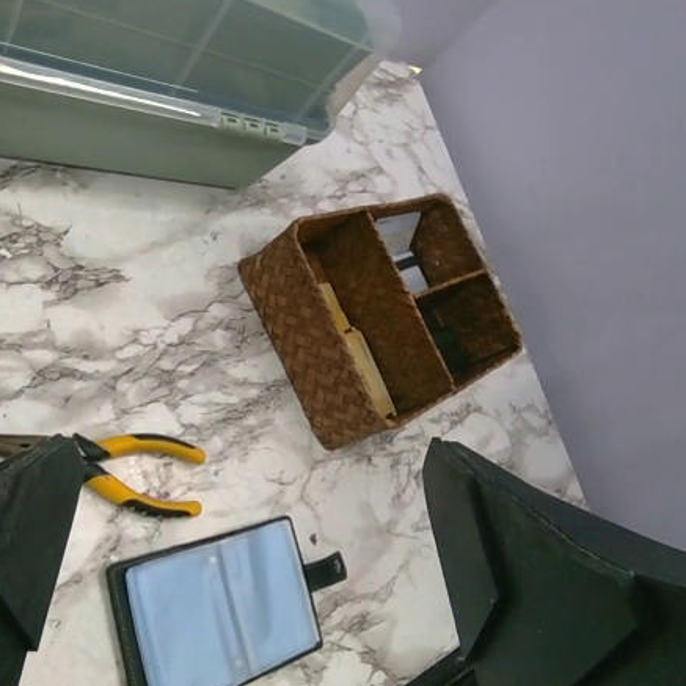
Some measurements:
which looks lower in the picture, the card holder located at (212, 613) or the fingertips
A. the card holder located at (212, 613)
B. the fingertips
A
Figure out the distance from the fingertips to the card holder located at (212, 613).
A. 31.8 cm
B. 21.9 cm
A
